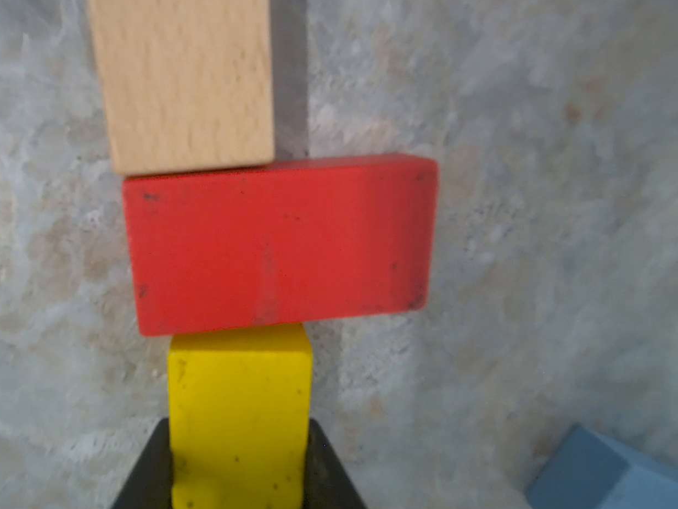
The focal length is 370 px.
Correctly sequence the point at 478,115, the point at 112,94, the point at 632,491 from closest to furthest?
the point at 112,94
the point at 478,115
the point at 632,491

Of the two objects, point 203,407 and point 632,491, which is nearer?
point 203,407

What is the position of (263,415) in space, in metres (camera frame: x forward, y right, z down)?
(0.079, -0.016, 0.032)

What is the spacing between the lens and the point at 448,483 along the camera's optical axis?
135mm

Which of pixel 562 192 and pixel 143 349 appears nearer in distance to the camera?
pixel 143 349

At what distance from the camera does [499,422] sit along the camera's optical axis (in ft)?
0.43

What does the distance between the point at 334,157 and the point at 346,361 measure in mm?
52

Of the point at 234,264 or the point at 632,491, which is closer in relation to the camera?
the point at 234,264

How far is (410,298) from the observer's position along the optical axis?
0.09 metres

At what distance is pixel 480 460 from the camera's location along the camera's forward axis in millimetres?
136

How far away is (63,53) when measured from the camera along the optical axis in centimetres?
5.9

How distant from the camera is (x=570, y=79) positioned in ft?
0.33

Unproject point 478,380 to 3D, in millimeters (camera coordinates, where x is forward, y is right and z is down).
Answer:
(124, 38, 34)

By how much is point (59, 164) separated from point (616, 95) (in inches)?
5.16

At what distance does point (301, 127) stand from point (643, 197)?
0.313 feet

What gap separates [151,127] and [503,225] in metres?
0.09

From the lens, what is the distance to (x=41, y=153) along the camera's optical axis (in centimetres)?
6.3

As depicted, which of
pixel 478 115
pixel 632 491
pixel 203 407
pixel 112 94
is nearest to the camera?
pixel 112 94

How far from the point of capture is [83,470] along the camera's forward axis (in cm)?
8.8

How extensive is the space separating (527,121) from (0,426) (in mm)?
147

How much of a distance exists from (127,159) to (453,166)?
7.5cm

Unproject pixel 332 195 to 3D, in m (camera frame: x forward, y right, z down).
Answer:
(0.073, -0.002, -0.011)

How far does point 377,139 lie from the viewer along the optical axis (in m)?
0.09
